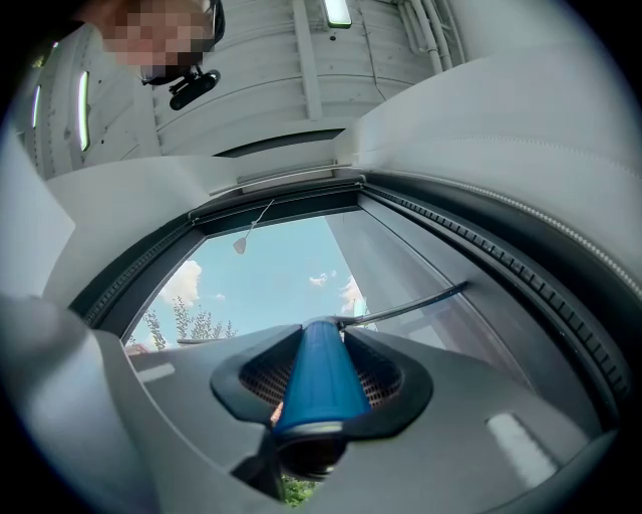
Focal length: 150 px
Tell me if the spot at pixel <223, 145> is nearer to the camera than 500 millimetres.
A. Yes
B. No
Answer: B
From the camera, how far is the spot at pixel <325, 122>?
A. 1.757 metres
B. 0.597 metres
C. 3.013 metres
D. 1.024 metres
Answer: D
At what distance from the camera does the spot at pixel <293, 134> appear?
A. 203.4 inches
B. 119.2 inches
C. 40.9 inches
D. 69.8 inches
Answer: C
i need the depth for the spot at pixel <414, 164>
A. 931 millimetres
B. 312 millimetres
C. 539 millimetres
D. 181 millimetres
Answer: B
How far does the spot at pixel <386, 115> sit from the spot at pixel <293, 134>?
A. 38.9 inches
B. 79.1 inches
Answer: A
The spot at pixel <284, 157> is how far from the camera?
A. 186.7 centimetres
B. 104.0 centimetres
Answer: B
